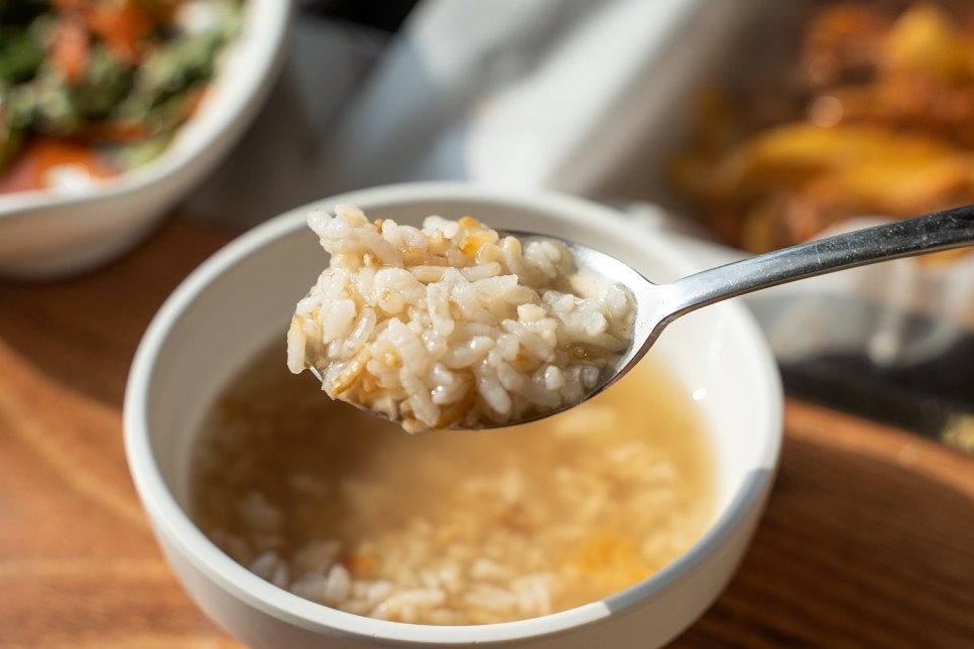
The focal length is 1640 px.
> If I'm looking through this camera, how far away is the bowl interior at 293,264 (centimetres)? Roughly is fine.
31 centimetres.
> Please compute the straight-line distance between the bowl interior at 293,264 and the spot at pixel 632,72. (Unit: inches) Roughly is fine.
Somewhere around 5 inches.
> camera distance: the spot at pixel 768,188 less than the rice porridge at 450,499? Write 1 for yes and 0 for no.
0
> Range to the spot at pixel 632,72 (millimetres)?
Approximately 391 millimetres.
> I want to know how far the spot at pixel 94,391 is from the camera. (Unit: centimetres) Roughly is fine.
Approximately 34 centimetres.
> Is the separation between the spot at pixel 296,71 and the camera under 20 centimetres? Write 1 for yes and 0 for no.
0
